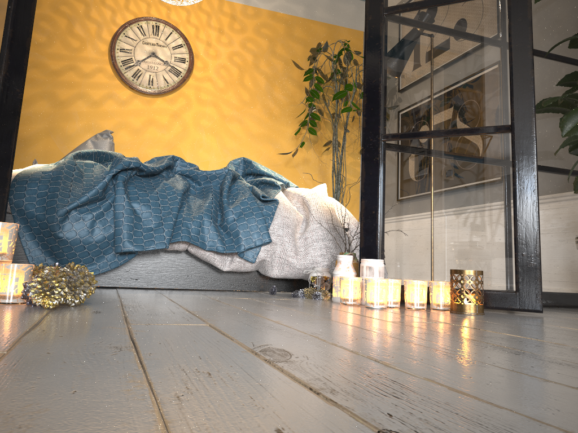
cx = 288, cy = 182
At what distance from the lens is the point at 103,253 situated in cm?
203

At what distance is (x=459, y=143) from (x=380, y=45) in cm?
54

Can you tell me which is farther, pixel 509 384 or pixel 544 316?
pixel 544 316

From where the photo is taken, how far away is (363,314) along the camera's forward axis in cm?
140

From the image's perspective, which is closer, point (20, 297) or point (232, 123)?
point (20, 297)

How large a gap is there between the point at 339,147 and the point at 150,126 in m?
1.84

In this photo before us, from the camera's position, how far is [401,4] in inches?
82.2

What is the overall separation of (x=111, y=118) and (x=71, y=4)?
105cm

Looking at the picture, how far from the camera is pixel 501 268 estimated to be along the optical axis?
1.76 meters

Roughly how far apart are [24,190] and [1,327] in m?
1.31

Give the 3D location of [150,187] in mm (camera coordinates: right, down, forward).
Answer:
(-612, 22, 2214)

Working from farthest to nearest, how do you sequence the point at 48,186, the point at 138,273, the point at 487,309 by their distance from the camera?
1. the point at 138,273
2. the point at 48,186
3. the point at 487,309

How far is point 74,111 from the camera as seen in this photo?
4.19 meters

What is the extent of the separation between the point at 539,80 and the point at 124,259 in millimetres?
2094

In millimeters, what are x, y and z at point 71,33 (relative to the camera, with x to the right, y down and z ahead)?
(-1863, -1276, 4276)

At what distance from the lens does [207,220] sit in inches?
85.3

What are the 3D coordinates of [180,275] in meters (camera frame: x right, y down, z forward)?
(-0.48, 0.41, 2.20)

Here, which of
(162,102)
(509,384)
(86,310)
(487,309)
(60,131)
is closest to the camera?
(509,384)

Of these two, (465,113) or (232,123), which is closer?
(465,113)

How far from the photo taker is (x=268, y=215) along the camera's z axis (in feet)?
7.39

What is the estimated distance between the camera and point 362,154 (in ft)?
6.70

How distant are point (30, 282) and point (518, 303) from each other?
4.93 feet

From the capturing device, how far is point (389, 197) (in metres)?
1.98
